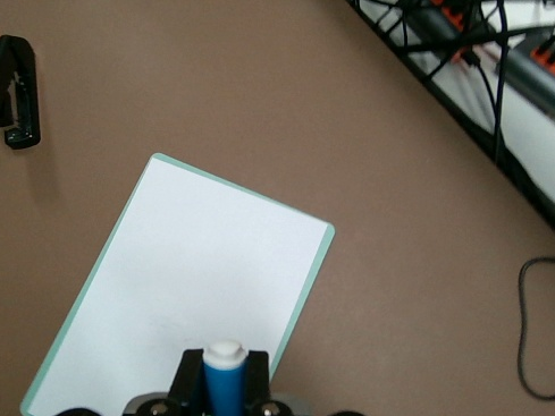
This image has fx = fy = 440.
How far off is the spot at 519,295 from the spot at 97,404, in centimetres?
Around 43 centimetres.
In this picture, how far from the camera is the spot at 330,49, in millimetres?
That's 517 millimetres.
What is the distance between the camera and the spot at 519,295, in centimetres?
Close to 44 centimetres.
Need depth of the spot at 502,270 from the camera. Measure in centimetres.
I'd estimate 44 centimetres.
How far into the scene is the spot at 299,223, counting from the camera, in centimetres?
Around 46 centimetres.
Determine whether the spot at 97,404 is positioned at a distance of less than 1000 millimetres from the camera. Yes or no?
yes
